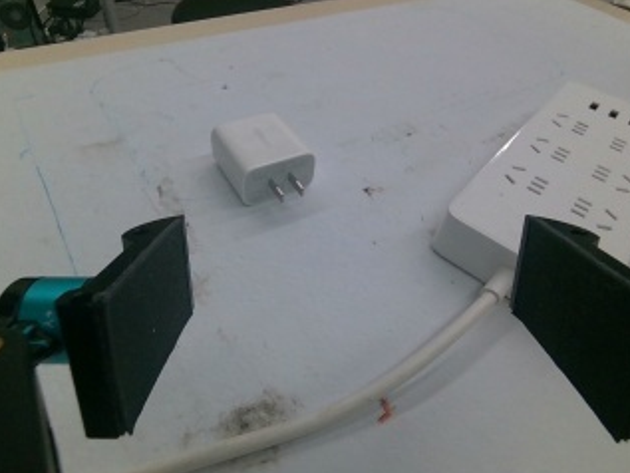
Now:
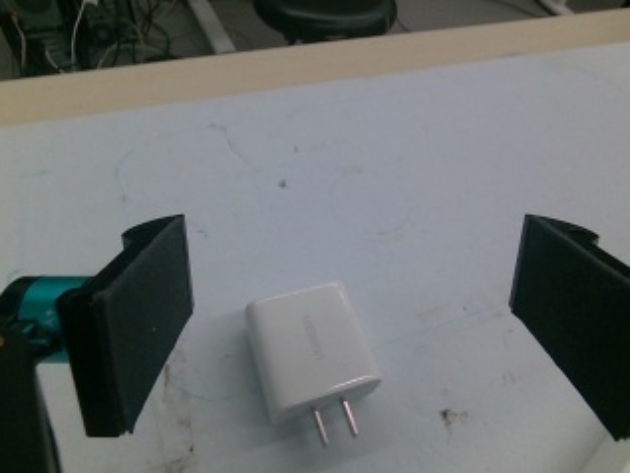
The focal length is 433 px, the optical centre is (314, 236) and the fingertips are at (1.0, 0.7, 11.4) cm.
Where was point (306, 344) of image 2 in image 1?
[258, 141]
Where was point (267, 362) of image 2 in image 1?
[232, 155]
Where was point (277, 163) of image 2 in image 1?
[217, 76]
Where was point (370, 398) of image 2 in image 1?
[312, 185]
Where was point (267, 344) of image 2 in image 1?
[230, 145]
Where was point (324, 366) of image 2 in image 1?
[272, 150]
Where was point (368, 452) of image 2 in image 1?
[315, 212]
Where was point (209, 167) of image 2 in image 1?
[165, 83]
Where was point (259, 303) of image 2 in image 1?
[220, 127]
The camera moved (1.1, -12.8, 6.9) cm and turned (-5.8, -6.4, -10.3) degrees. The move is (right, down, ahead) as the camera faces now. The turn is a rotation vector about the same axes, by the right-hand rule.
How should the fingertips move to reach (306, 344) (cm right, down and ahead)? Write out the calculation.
Match in image 1: (258, 141)
Lens distortion: small
Corrected for the turn = (258, 141) rotated by (5.8, 6.4, 10.3) degrees = (328, 90)
Disparity in y = 90 - 344 = -254 px
Pixels from centre = 90 - 236 = -146 px
Depth = (focal length * move down - pixels from centre * move ahead) / disparity = (433 * (-12.8) - (-146) * 6.9) / (-254) = (-5542.4 - (-1007.4)) / (-254) = -4535 / (-254) = 17.9 cm
Right of the camera = (x - centre x) * depth / focal length = (306 - 314) * 17.9 / 433 = -0.3 cm
Down from the camera = (y - centre y) * depth / focal length = (344 - 236) * 17.9 / 433 = 4.5 cm
From the fingertips = (right, down, depth) - fingertips = (-0.3, 4.5, 17.9) - (1.0, 0.7, 11.4) = (-1.3, 3.8, 6.5) cm
Between the fingers? no
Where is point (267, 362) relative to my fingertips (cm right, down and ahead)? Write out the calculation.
Match in image 1: (232, 155)
Lens distortion: small
Corrected for the turn = (232, 155) rotated by (5.8, 6.4, 10.3) degrees = (299, 101)
Disparity in y = 101 - 362 = -261 px
Pixels from centre = 101 - 236 = -135 px
Depth = (focal length * move down - pixels from centre * move ahead) / disparity = (433 * (-12.8) - (-135) * 6.9) / (-261) = (-5542.4 - (-931.5)) / (-261) = -4610.9 / (-261) = 17.7 cm
Right of the camera = (x - centre x) * depth / focal length = (267 - 314) * 17.7 / 433 = -1.9 cm
Down from the camera = (y - centre y) * depth / focal length = (362 - 236) * 17.7 / 433 = 5.2 cm
From the fingertips = (right, down, depth) - fingertips = (-1.9, 5.2, 17.7) - (1.0, 0.7, 11.4) = (-2.9, 4.5, 6.3) cm
Between the fingers? no
